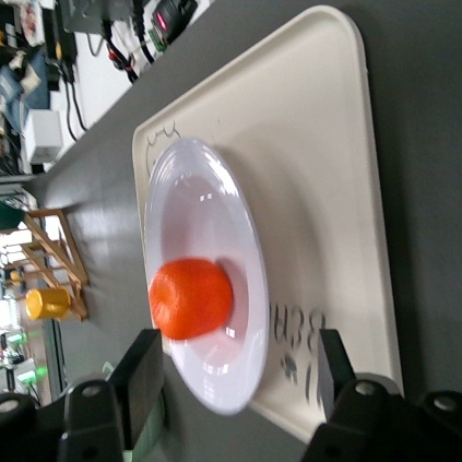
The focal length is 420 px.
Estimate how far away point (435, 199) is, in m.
0.198
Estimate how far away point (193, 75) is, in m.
0.399
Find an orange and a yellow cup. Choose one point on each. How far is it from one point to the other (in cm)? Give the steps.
Orange: at (190, 296), depth ≈ 33.4 cm
Yellow cup: at (47, 303), depth ≈ 92.5 cm
Offset across the image ≈ 43.4 cm
Depth offset = 92.5 - 33.4 = 59.1 cm
Total distance = √(offset across the image² + depth offset²) = √(43.4² + 59.1²) = 73.3 cm
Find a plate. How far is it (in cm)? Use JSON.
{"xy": [197, 212], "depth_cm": 40.8}
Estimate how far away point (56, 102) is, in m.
1.050
